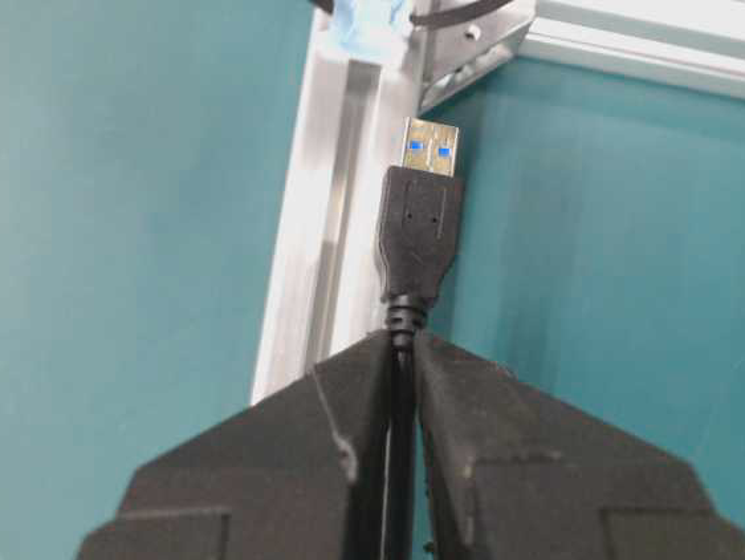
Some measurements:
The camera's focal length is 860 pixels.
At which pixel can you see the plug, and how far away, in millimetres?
(418, 226), 163 mm
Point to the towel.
I can't tell, because I don't see any towel.
